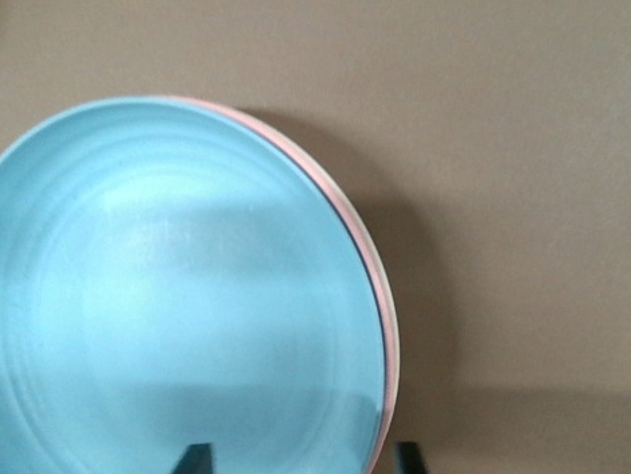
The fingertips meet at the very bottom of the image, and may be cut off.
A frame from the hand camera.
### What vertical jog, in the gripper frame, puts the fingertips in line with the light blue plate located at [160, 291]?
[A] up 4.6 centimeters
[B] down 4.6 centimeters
A

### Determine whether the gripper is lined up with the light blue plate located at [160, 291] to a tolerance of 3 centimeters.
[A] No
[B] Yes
A

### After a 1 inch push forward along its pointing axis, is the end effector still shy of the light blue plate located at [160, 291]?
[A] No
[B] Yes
B

